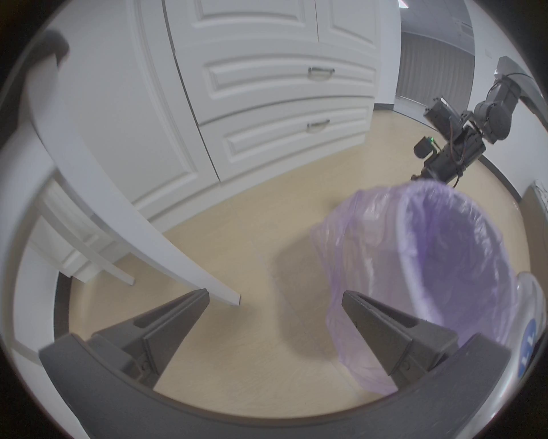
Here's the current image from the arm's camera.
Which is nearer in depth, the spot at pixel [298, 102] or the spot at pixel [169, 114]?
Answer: the spot at pixel [169, 114]
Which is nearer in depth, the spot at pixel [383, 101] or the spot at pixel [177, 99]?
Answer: the spot at pixel [177, 99]
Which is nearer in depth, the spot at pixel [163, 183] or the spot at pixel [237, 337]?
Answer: the spot at pixel [237, 337]
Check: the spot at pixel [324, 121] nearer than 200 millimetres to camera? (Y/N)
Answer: N
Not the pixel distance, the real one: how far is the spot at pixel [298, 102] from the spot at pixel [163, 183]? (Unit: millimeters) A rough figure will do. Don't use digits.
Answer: four hundred sixty-seven millimetres
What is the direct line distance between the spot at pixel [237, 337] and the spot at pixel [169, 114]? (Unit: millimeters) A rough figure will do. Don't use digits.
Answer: five hundred eleven millimetres
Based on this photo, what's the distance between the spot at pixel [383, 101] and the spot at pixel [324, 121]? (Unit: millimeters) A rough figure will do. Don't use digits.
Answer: one thousand eight hundred seven millimetres
